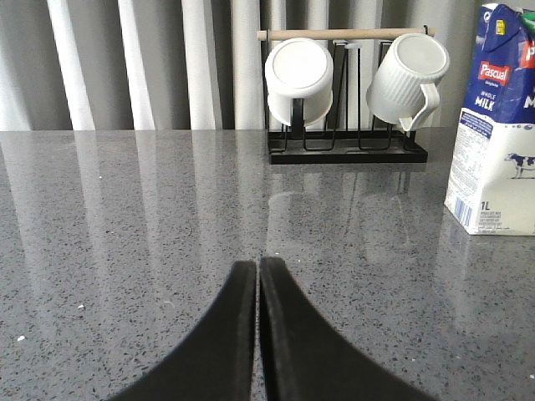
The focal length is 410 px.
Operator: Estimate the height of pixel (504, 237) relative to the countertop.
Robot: Relative to the countertop, the height of pixel (504, 237) is 0.000 metres.
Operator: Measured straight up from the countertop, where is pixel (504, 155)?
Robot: Pixel (504, 155) is 0.082 metres above the countertop.
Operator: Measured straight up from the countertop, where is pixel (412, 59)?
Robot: Measured up from the countertop, pixel (412, 59) is at 0.142 metres.
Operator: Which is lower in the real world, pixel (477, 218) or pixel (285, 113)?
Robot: Of pixel (477, 218) and pixel (285, 113), pixel (477, 218) is lower.
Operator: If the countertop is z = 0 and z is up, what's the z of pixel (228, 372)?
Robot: Pixel (228, 372) is 0.141 metres above the countertop.
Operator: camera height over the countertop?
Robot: The lens's height over the countertop is 0.193 metres.
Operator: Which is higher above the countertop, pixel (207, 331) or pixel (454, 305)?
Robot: Of pixel (207, 331) and pixel (454, 305), pixel (207, 331) is higher.
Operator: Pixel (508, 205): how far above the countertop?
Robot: Pixel (508, 205) is 0.034 metres above the countertop.
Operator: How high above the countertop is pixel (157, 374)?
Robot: Pixel (157, 374) is 0.141 metres above the countertop.
